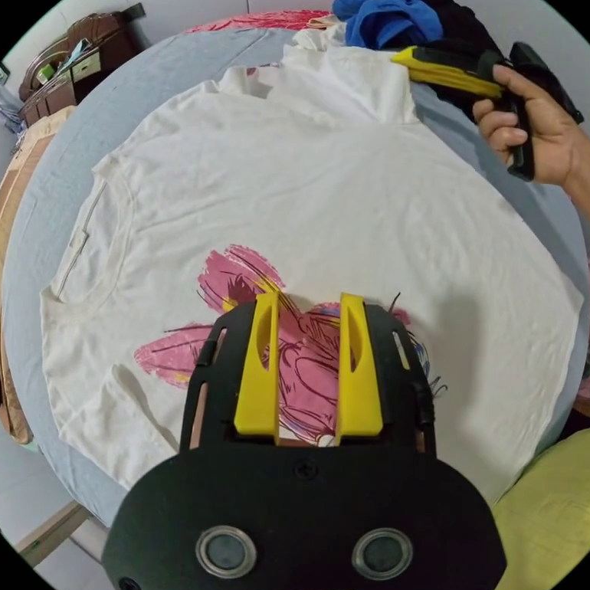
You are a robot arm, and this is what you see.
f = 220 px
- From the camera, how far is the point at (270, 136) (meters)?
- It's 0.190 meters away.
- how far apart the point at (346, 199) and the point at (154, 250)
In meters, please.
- Straight line: 0.190 meters.
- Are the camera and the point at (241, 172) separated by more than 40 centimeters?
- no
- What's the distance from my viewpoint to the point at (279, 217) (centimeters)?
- Somewhere near 18.5 centimeters.
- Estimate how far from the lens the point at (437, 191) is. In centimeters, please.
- It's roughly 18.7 centimeters from the lens.
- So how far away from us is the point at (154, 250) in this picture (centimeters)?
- I'd estimate 18.2 centimeters.
